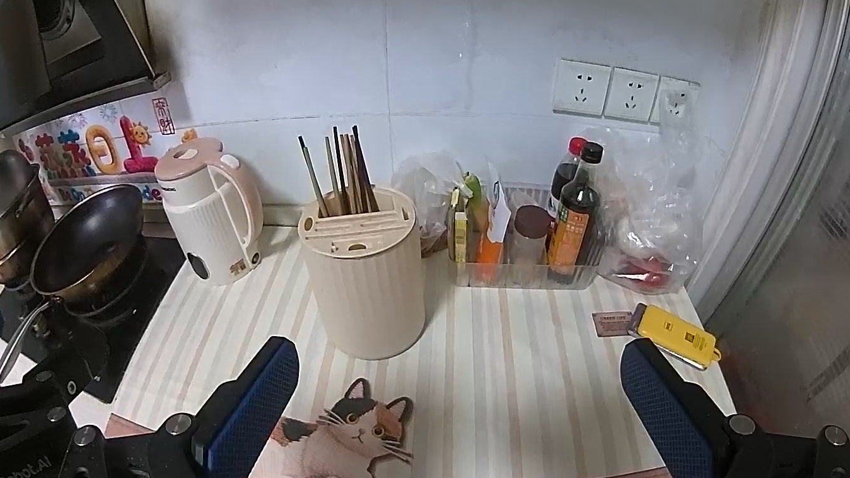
Input: Placing a thin print of this photo face down on a lightbox and looking down through the paper, which side would the pink-lidded kettle appear on: left or right?
Output: right
Input: After spinning the image a full circle, would the pink-lidded kettle lie left or right of centre?
Output: left
